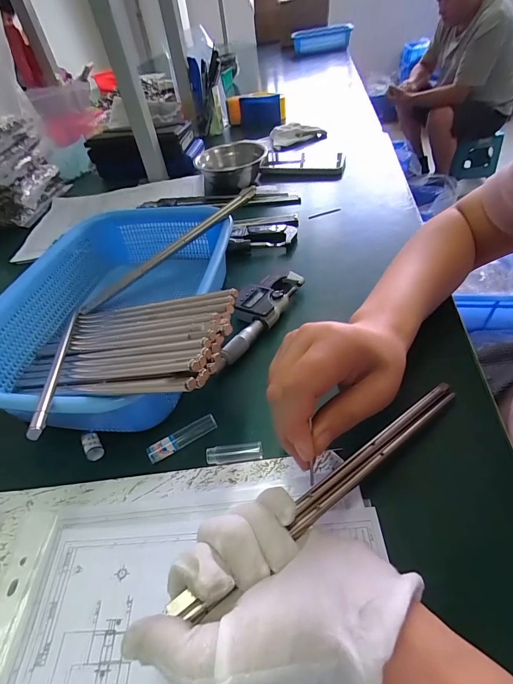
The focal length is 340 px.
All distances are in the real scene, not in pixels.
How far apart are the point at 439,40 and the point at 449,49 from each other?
2.20 inches

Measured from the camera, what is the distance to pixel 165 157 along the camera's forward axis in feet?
2.114

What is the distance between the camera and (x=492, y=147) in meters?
1.649

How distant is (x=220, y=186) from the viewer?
0.603 metres

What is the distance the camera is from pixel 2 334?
1.081 ft

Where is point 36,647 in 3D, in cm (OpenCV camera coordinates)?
(-12.5, 17.4, 19.6)

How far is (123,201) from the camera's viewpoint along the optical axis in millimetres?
634

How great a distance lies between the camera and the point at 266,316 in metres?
0.343

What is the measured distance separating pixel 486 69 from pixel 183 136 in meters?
1.369

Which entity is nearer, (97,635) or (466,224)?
(97,635)

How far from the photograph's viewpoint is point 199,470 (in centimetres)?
26.5

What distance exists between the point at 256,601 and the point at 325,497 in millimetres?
77

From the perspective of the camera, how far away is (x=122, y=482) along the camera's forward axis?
0.267m

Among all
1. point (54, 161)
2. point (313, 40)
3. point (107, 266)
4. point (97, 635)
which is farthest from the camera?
point (313, 40)

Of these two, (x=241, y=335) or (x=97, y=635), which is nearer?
(x=97, y=635)

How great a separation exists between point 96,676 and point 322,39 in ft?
6.298

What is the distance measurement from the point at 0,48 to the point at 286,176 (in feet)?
1.657

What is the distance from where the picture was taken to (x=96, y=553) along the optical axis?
22.6 centimetres

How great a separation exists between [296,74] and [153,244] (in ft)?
4.224

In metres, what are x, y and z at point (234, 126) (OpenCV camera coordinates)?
(-0.056, -0.541, 0.868)

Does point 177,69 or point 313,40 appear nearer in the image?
point 177,69

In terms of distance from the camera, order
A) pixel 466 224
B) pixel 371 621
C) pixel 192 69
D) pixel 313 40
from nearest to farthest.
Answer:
pixel 371 621 < pixel 466 224 < pixel 192 69 < pixel 313 40

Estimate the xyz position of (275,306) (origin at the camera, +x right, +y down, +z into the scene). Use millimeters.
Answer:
(20, -36, 357)
